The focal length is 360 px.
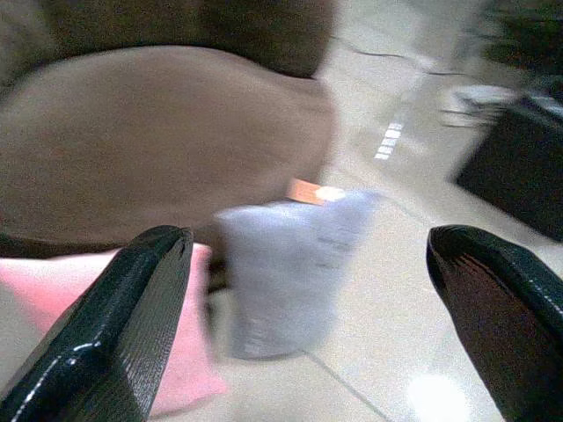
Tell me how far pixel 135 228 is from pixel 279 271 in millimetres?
226

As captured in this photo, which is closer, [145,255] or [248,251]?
[145,255]

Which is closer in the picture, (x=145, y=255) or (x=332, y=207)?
(x=145, y=255)

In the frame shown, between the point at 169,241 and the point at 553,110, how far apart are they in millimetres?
1099

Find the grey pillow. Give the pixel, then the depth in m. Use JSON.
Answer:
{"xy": [286, 265], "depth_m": 0.563}

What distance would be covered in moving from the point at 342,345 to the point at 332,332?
0.113 feet

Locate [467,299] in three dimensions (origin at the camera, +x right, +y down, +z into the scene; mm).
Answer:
(44, 22, 83)

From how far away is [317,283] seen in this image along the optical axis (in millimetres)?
607

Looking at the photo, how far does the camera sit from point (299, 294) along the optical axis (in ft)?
1.997

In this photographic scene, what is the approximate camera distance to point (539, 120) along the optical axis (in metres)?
0.884

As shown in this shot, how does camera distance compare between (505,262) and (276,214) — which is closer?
(505,262)

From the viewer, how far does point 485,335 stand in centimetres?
7.7

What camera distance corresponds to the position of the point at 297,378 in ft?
2.397

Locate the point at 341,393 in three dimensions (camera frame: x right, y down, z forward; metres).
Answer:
(0.125, 0.378, 0.718)

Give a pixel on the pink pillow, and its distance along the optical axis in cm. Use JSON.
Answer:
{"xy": [186, 352], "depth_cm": 57.9}

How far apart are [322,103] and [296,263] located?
0.393 meters

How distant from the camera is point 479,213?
1.048m

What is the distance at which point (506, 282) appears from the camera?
6.9 cm

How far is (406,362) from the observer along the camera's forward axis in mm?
763
